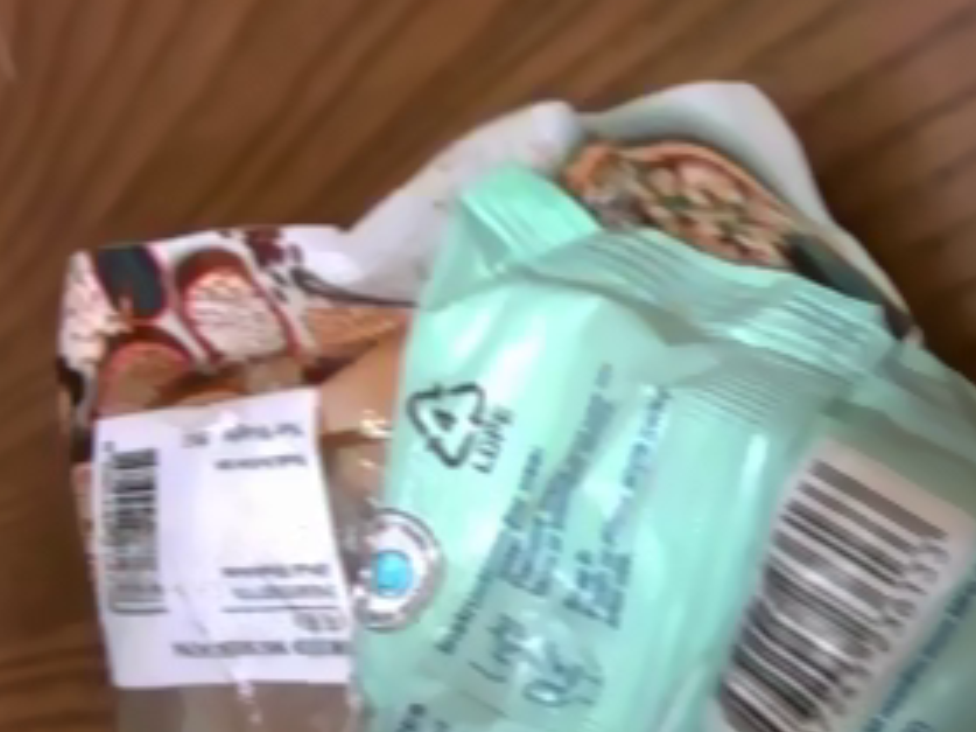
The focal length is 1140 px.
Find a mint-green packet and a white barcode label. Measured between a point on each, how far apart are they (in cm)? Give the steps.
Mint-green packet: pixel (750, 593), depth: about 10.0 cm
White barcode label: pixel (872, 544), depth: about 9.4 cm
Difference in the image plane: about 1.1 cm
Depth difference = 10.0 - 9.4 = 0.6 cm
Total distance = sqrt(difference in the image plane^2 + depth difference^2) = sqrt(1.1^2 + 0.6^2) = 1.3 cm
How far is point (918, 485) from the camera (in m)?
0.094
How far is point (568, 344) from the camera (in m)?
0.114
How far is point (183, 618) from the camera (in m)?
0.159
